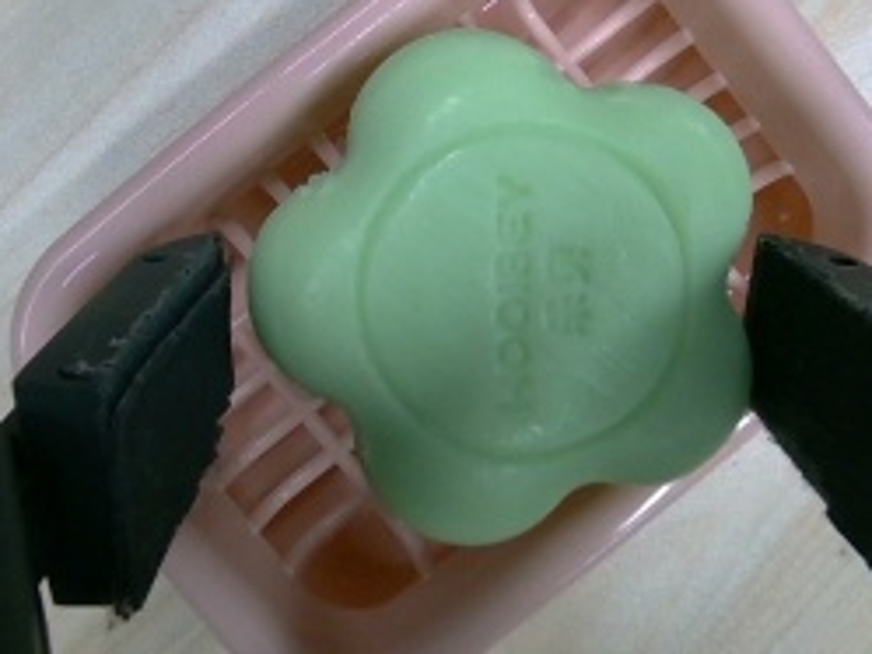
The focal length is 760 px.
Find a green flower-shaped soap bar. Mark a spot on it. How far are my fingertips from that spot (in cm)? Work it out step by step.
Where the fingertips would meet: pixel (485, 285), depth ≈ 11.4 cm
Green flower-shaped soap bar: pixel (488, 299), depth ≈ 8.7 cm
Ahead = object depth - fingertip depth = 8.7 - 11.4 = -2.7 cm
Right of the fingertips ≈ -0.2 cm
Down from the fingertips ≈ 0.0 cm
Distance = sqrt(ahead^2 + right^2 + down^2) = sqrt((-2.7)^2 + (-0.2)^2 + 0.0^2) = 2.7 cm
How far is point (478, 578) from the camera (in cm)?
11.3
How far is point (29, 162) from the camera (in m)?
0.14
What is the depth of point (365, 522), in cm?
12.5
